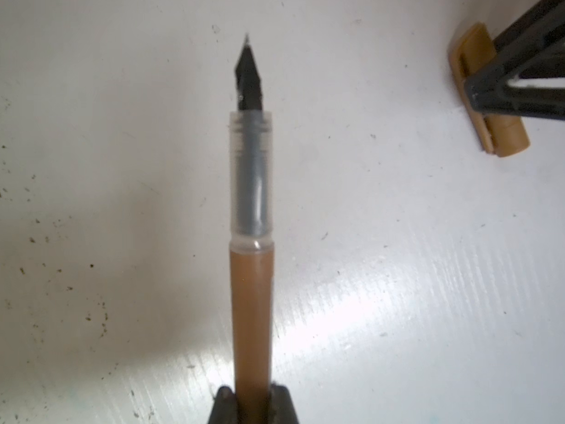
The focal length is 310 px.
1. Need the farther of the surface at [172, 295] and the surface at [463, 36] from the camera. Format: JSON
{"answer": "surface at [463, 36]"}
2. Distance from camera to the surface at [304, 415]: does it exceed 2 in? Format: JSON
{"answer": true}
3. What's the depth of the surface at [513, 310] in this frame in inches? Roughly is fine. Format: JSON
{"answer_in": 7}
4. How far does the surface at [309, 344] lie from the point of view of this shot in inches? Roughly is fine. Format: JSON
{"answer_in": 6}
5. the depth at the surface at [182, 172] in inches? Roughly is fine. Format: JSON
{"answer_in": 5}
